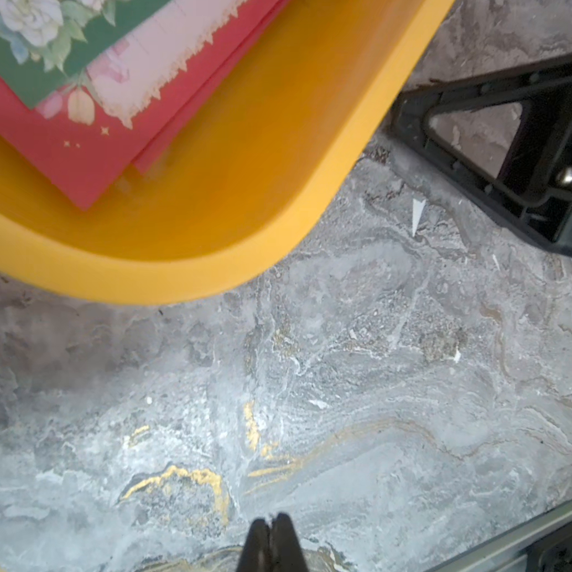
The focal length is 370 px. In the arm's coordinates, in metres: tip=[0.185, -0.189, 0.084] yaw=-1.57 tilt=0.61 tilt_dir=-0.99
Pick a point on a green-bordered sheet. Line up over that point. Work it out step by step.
Green-bordered sheet: pixel (50, 33)
Spot straight below the gripper: (188, 429)
Offset right in the image ~ -0.040 m
Offset up in the image ~ 0.126 m
Image right, in the arm's axes = (cos(yaw), sin(yaw)) = (cos(-1.57), sin(-1.57)) = (0.001, -1.000)
Image up, in the arm's axes = (-sin(yaw), cos(yaw)) = (1.000, 0.001)
Move = offset right * image right + offset up * image up = -0.040 * (0.001, -1.000) + 0.126 * (1.000, 0.001) = (0.126, 0.040) m
New position = tip + move = (0.185, -0.189) + (0.126, 0.040) = (0.311, -0.149) m
Length of the move = sqrt(0.126**2 + 0.040**2) = 0.132 m
Lined up before moving (within 0.02 m)? 0.132 >= 0.02, so no
